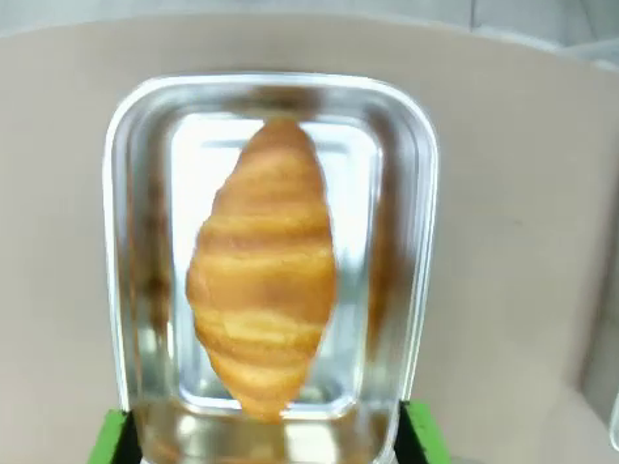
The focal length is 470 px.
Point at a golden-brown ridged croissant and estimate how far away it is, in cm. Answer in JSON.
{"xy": [266, 282], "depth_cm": 19.1}
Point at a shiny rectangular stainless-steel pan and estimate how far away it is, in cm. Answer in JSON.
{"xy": [416, 173], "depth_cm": 17.6}
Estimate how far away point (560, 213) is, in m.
0.22
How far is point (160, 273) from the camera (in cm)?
23.6
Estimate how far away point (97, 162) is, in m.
0.23
